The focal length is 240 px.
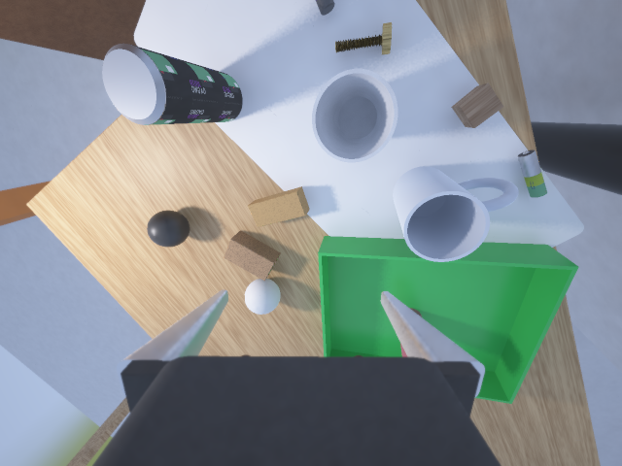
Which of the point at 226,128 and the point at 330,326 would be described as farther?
the point at 330,326

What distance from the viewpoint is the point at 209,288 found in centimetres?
44.9

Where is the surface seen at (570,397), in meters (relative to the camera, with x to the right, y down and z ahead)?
(0.412, 0.261, 0.380)

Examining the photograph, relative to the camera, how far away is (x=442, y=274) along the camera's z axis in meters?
0.33

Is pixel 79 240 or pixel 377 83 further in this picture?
pixel 79 240

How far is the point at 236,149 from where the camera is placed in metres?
0.32

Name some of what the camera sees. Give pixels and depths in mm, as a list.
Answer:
- can (167, 88): 180 mm
- block (477, 106): 226 mm
- ball (262, 296): 361 mm
- cup (355, 116): 271 mm
- box (252, 254): 353 mm
- mug (445, 216): 272 mm

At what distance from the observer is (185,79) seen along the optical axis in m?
0.20

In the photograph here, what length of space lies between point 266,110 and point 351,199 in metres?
0.15

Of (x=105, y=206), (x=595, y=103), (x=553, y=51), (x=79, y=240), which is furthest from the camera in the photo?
(x=553, y=51)

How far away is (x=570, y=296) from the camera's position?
1.08 meters

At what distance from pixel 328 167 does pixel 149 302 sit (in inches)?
18.62

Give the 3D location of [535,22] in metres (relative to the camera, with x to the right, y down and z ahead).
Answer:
(0.635, -0.594, 0.677)

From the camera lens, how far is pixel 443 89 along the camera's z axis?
0.811 ft

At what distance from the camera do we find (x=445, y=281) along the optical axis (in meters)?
0.34

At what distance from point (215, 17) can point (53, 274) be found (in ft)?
8.60

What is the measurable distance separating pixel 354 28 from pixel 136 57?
0.20 m

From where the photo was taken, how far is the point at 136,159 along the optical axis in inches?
14.24
